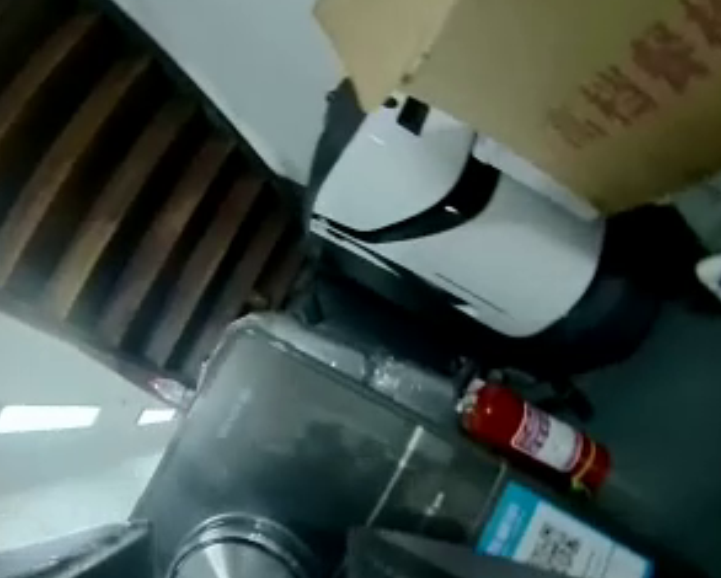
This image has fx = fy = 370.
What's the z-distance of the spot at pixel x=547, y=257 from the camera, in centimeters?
97.9 cm
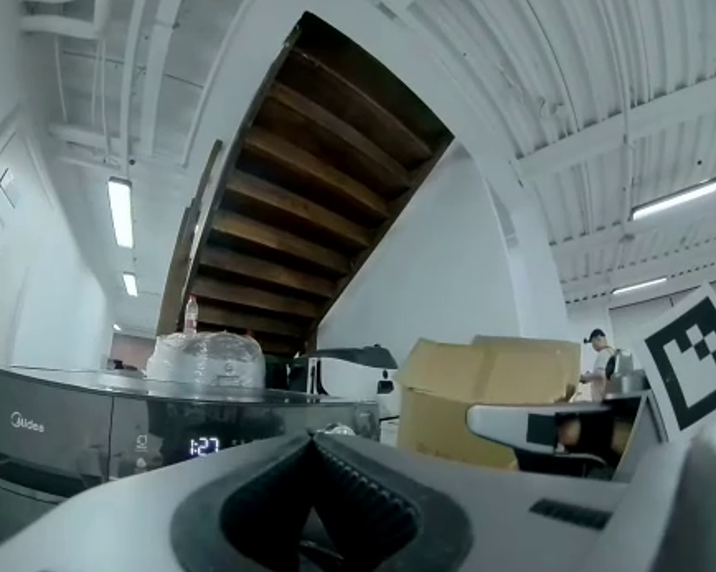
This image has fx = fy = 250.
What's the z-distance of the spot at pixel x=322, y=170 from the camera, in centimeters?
151.9 cm
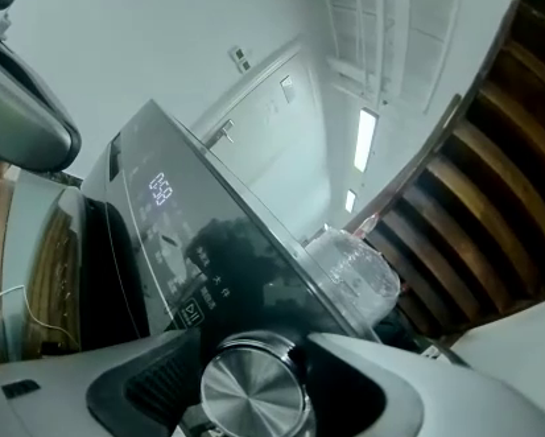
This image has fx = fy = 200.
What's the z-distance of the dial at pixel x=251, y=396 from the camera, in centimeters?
8.7 cm
